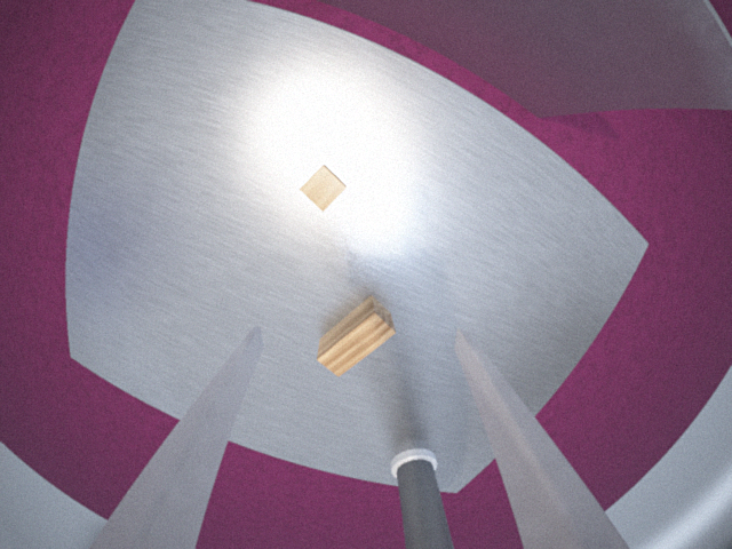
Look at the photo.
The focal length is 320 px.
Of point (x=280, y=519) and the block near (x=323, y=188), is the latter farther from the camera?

no

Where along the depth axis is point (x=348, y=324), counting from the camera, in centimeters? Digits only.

39.7

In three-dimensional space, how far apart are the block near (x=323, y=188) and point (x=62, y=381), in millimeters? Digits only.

2243

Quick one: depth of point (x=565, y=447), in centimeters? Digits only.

164.4

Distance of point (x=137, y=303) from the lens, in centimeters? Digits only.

40.0

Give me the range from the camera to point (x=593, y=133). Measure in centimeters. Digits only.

95.5

